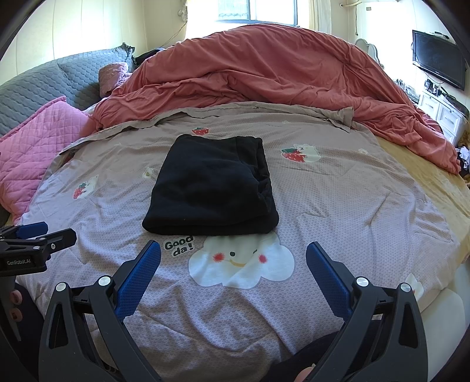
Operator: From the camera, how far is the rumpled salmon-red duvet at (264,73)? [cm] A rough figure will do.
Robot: 61 centimeters
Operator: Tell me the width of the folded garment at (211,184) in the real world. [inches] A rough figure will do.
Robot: 8 inches
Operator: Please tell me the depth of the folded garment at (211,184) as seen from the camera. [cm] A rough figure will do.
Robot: 27 centimeters
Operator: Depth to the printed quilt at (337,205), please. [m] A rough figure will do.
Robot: 0.28 meters
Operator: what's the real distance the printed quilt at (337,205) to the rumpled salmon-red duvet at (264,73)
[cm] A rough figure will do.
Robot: 61 centimeters
